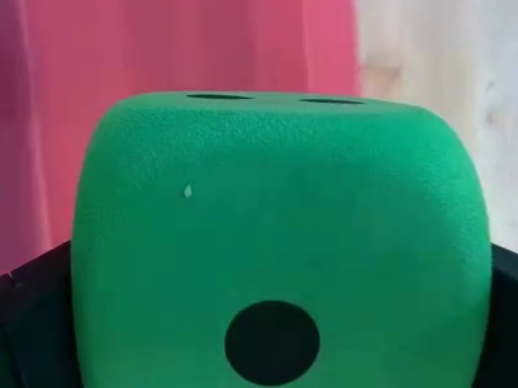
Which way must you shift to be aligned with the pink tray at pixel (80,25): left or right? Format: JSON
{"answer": "left"}

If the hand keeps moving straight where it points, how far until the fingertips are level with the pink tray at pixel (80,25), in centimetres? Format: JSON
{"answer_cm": 16.3}

